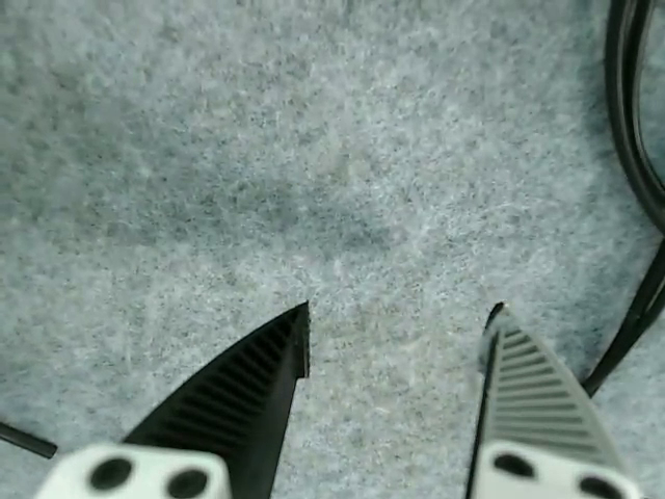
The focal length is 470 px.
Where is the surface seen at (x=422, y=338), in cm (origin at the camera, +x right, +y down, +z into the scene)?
(3.1, 3.0, 15.9)

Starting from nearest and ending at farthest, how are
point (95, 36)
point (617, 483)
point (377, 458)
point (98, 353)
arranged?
1. point (617, 483)
2. point (95, 36)
3. point (98, 353)
4. point (377, 458)

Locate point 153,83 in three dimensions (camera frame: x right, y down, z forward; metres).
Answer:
(-0.045, -0.042, 0.118)

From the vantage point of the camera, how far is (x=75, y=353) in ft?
0.53

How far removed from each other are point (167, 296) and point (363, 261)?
6.3 cm

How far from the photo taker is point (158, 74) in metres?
0.12

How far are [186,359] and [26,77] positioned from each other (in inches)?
3.80

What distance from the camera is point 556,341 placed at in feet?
0.53

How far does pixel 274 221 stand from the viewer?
13.7 cm

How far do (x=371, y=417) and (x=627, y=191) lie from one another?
0.11 meters

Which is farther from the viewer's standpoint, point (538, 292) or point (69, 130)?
point (538, 292)

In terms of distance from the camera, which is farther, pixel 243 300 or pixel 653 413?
pixel 653 413

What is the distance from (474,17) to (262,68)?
0.05m

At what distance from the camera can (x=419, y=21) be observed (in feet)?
0.37

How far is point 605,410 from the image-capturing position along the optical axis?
0.18 meters

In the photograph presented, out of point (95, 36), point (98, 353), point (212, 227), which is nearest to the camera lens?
point (95, 36)

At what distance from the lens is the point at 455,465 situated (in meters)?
0.19

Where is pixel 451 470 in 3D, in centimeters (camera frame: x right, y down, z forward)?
(4.9, 9.0, 19.4)

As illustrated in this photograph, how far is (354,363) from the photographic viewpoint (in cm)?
16.4

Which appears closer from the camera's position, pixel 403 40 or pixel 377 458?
pixel 403 40

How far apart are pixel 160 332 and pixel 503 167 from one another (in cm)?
11.9

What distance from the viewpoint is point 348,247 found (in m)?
0.14

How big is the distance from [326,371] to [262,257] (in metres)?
0.05
